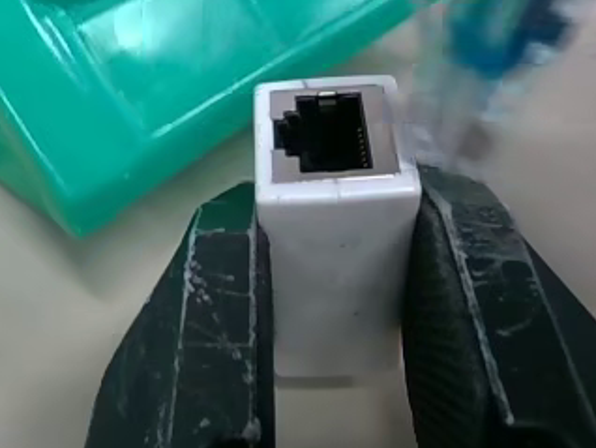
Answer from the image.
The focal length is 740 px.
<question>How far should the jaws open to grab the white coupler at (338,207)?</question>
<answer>1.7cm</answer>
